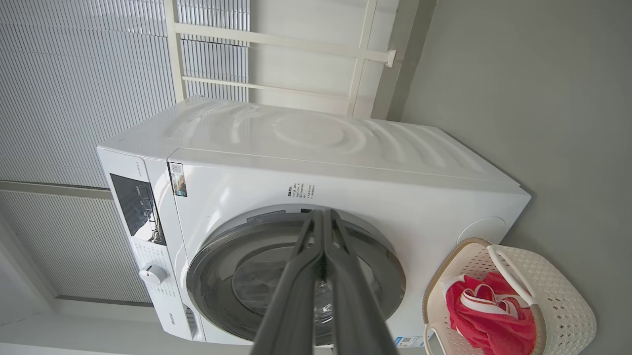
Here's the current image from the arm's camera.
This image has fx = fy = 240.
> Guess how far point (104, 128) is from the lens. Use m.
about 1.361 metres
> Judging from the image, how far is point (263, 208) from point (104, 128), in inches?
about 58.6 inches
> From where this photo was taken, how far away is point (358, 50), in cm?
about 114.4 centimetres
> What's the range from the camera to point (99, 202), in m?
about 1.551 metres
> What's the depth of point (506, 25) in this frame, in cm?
about 58.0 centimetres
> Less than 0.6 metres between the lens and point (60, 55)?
nope
